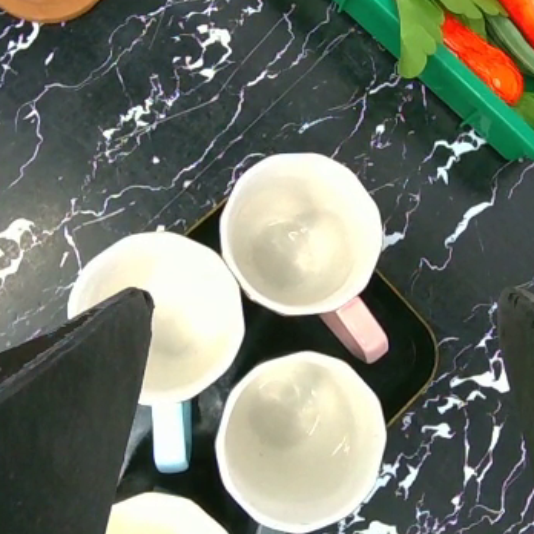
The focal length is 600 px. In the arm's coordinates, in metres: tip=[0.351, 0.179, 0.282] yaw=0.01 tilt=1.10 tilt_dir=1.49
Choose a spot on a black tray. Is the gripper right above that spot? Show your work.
Black tray: pixel (399, 376)
Going straight down, the gripper lands at: (265, 343)
Offset right in the picture ≈ 0.092 m
Offset up in the picture ≈ -0.023 m
Picture right, in the arm's axes = (cos(yaw), sin(yaw)) = (cos(0.01), sin(0.01)) = (1.000, 0.010)
Picture up, in the arm's axes = (-sin(yaw), cos(yaw)) = (-0.010, 1.000)
Move = offset right × picture right + offset up × picture up = 0.092 × (1.000, 0.010) + (-0.023) × (-0.010, 1.000) = (0.092, -0.022) m
Goal = tip + move = (0.351, 0.179) + (0.092, -0.022) = (0.443, 0.157) m
Length of the move = √(0.092² + (-0.022)²) = 0.095 m
Lined up (within 0.02 m)? 0.095 ≥ 0.02, so no
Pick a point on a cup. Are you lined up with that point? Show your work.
Cup: pixel (301, 223)
Going straight down, the gripper lands at: (265, 343)
Offset right in the picture ≈ 0.016 m
Offset up in the picture ≈ 0.066 m
Picture right, in the arm's axes = (cos(yaw), sin(yaw)) = (cos(0.01), sin(0.01)) = (1.000, 0.010)
Picture up, in the arm's axes = (-sin(yaw), cos(yaw)) = (-0.010, 1.000)
Move = offset right × picture right + offset up × picture up = 0.016 × (1.000, 0.010) + 0.066 × (-0.010, 1.000) = (0.015, 0.066) m
Goal = tip + move = (0.351, 0.179) + (0.015, 0.066) = (0.366, 0.245) m
Length of the move = √(0.015² + 0.066²) = 0.068 m
Lined up (within 0.02 m)? 0.068 ≥ 0.02, so no
